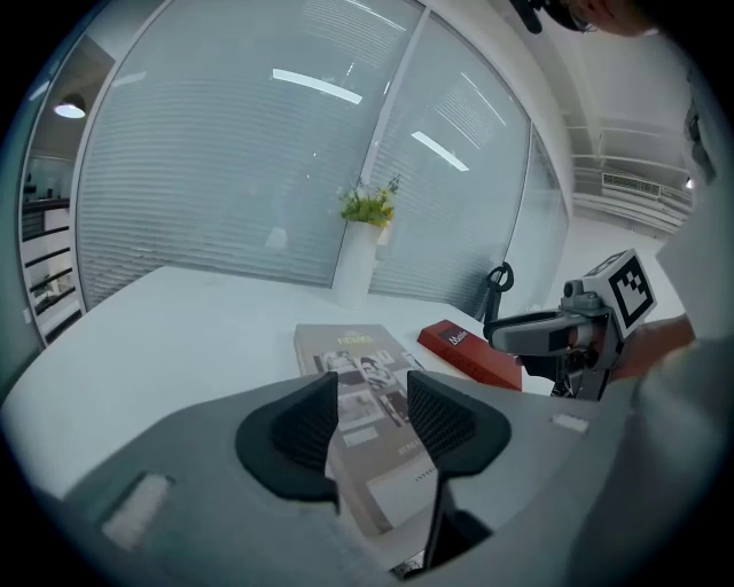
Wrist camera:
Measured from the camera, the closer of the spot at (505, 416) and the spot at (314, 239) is the spot at (505, 416).
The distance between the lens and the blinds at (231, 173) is 36.5 cm.
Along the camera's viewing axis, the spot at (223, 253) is 43.5 cm out.
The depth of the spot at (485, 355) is 35.2 cm.
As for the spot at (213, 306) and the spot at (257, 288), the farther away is the spot at (257, 288).
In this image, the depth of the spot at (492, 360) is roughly 33.7 cm.
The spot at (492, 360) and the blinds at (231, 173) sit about 85.1 cm from each other.
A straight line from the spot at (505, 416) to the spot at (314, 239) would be 58.3 cm long.
